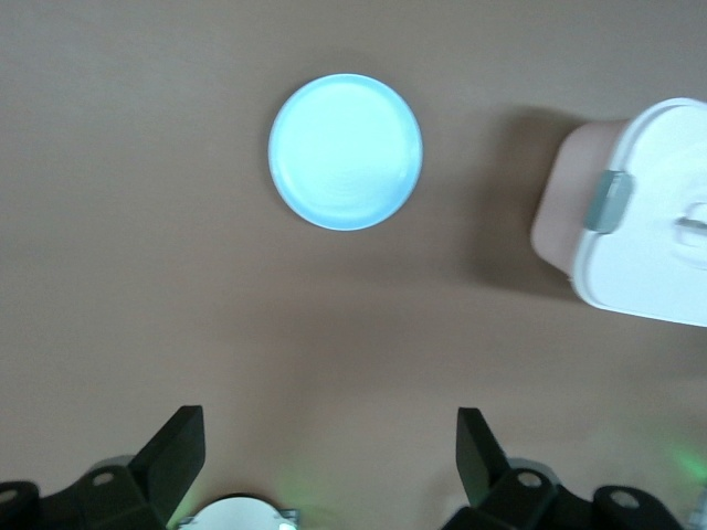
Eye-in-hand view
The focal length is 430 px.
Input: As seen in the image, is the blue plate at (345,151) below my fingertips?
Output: No
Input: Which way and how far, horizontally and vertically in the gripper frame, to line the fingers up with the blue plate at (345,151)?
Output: Left by 0.005m and up by 0.176m
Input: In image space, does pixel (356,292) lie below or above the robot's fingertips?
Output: Above
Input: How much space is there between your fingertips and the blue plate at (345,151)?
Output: Approx. 0.423m
